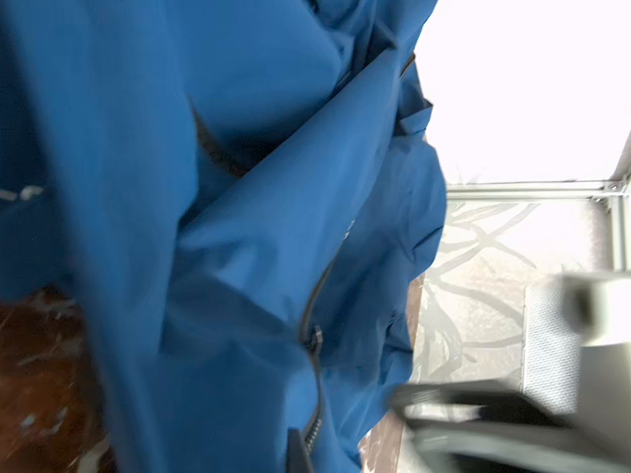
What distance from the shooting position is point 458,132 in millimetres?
816

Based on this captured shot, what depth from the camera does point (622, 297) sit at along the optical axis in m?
0.171

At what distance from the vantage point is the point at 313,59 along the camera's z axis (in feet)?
0.561

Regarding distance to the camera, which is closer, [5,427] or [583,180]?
[5,427]

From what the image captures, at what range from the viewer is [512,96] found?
2.326 ft

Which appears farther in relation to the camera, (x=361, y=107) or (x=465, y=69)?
(x=465, y=69)

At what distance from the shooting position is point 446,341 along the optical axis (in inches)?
33.69

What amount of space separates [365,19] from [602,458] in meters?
0.262

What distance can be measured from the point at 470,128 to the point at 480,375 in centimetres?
51.0

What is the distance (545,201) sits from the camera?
90.0 cm

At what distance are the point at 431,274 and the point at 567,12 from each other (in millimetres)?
553

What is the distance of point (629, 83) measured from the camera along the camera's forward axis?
64.3 centimetres

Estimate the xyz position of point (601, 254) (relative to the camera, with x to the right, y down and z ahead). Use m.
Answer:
(0.611, 0.038, 0.814)

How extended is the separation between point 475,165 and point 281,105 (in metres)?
0.832

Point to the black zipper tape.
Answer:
(313, 434)

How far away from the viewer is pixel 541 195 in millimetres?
898

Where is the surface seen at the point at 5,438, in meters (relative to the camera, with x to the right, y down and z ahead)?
(-0.118, 0.072, 0.117)

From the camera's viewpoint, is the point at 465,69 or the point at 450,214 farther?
the point at 450,214
